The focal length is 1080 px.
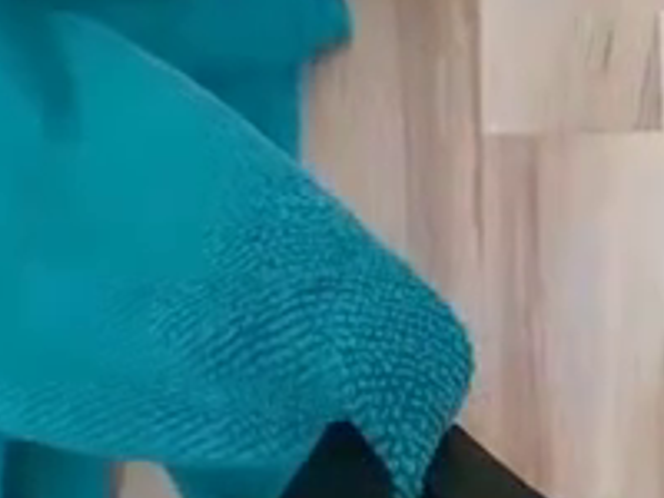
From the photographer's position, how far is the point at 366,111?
0.278m

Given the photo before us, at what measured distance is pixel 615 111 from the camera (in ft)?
0.892

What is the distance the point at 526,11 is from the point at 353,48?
4.5cm

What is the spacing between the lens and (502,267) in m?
0.267

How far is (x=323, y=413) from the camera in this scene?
0.365ft

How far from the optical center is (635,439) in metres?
0.258

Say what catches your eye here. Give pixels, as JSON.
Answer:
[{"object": "towel", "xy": [370, 373]}]

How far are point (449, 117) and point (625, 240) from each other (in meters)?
0.053

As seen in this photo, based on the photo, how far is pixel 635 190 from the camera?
268 mm

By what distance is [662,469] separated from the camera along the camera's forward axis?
25.7 cm

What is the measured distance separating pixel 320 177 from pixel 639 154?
80 mm

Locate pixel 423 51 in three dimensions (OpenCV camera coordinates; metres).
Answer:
(0.023, -0.051, 0.280)

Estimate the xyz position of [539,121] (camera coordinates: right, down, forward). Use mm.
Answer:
(52, -32, 273)

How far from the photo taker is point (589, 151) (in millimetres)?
271
